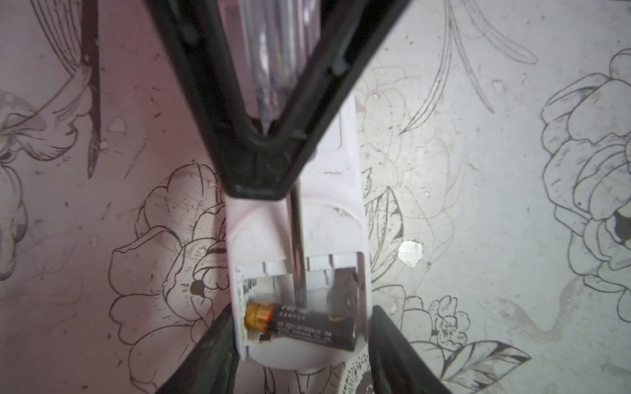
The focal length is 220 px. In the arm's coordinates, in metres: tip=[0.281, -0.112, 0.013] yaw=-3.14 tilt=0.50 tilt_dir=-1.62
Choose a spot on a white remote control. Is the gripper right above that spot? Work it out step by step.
White remote control: pixel (324, 222)
Spot straight below the gripper: (301, 320)
Offset right in the picture ≈ 0.008 m
Offset up in the picture ≈ 0.040 m
Picture right, in the arm's axes = (cos(yaw), sin(yaw)) = (cos(-3.14), sin(-3.14)) = (-1.000, -0.002)
Picture up, in the arm's axes = (-sin(yaw), cos(yaw)) = (0.002, -1.000)
Move = offset right × picture right + offset up × picture up = 0.008 × (-1.000, -0.002) + 0.040 × (0.002, -1.000) = (-0.008, -0.040) m
Goal = tip + move = (0.281, -0.112) + (-0.008, -0.040) = (0.273, -0.152) m
Distance to move = √((-0.008)² + (-0.040)²) = 0.041 m
Lined up (within 0.02 m)? 0.041 ≥ 0.02, so no
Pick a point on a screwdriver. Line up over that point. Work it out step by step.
Screwdriver: pixel (296, 239)
Spot straight below the gripper: (301, 320)
Offset right in the picture ≈ -0.003 m
Offset up in the picture ≈ 0.035 m
Picture right, in the arm's axes = (cos(yaw), sin(yaw)) = (cos(-3.14), sin(-3.14)) = (-1.000, -0.002)
Picture up, in the arm's axes = (-sin(yaw), cos(yaw)) = (0.002, -1.000)
Move = offset right × picture right + offset up × picture up = -0.003 × (-1.000, -0.002) + 0.035 × (0.002, -1.000) = (0.003, -0.035) m
Goal = tip + move = (0.281, -0.112) + (0.003, -0.035) = (0.284, -0.147) m
Distance to move = √(0.003² + (-0.035)²) = 0.035 m
Already lined up (within 0.02 m)? 0.035 ≥ 0.02, so no
